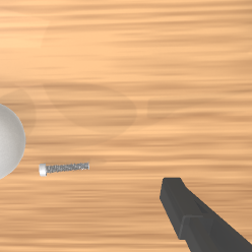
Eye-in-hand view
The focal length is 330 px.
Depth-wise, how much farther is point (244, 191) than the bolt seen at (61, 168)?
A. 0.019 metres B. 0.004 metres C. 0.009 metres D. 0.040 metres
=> D. 0.040 metres
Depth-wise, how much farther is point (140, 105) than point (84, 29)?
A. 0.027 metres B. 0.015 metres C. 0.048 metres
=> A. 0.027 metres
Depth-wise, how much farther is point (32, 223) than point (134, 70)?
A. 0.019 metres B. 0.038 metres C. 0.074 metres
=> B. 0.038 metres
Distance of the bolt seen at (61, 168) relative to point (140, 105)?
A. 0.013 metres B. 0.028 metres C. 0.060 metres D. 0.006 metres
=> C. 0.060 metres
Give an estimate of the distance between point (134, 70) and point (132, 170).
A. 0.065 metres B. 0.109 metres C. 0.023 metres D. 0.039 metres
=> A. 0.065 metres
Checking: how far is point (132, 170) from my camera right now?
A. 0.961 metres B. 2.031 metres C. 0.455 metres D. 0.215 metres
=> D. 0.215 metres
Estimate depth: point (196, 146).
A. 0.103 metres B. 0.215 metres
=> B. 0.215 metres
